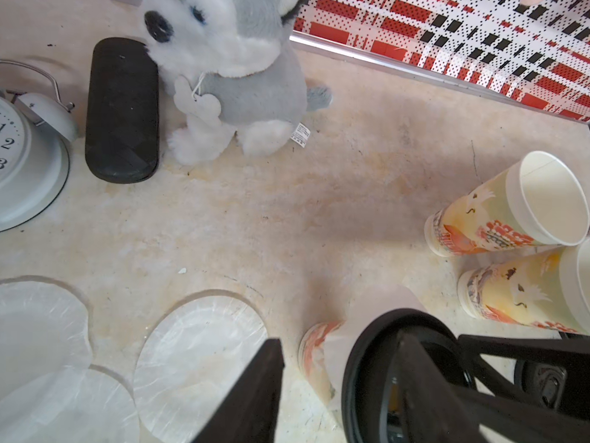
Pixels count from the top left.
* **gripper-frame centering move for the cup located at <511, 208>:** 0.165 meters right / 0.051 meters down.
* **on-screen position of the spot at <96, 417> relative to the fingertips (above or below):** Below.
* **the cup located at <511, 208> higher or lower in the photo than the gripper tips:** Higher.
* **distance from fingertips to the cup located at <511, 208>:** 0.245 meters.
